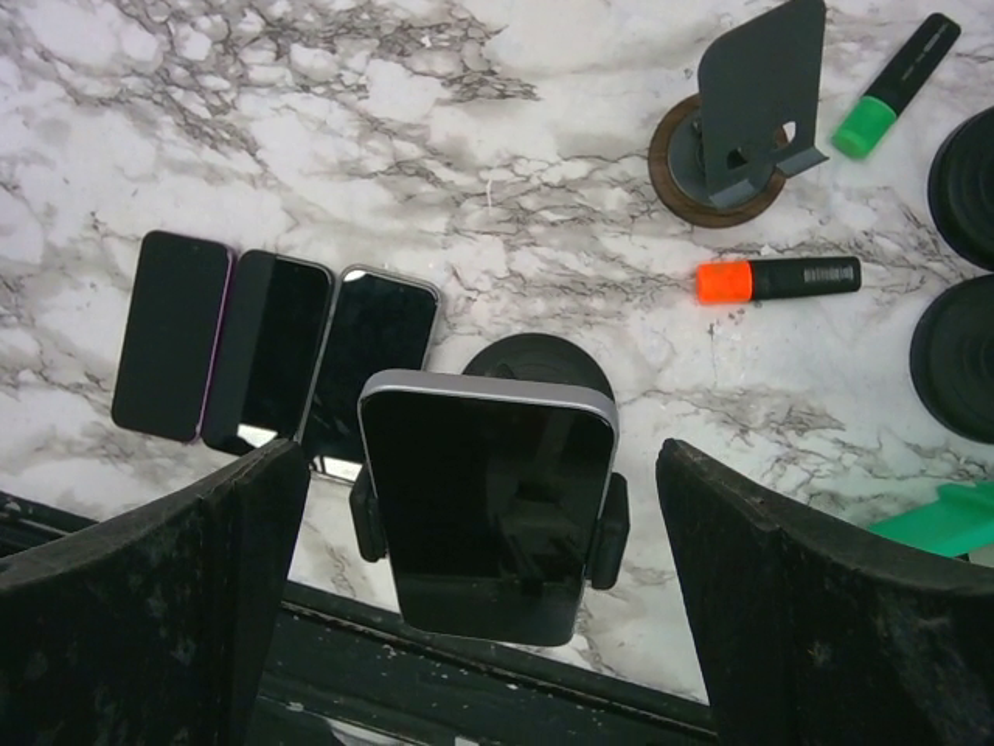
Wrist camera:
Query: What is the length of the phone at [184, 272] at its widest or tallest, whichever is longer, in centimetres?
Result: 14.3 centimetres
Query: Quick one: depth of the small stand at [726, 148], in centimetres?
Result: 34.0 centimetres
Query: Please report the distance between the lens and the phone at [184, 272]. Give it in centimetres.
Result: 43.1 centimetres
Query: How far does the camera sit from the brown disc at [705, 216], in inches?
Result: 16.1 inches
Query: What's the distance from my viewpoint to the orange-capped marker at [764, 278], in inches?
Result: 15.6 inches
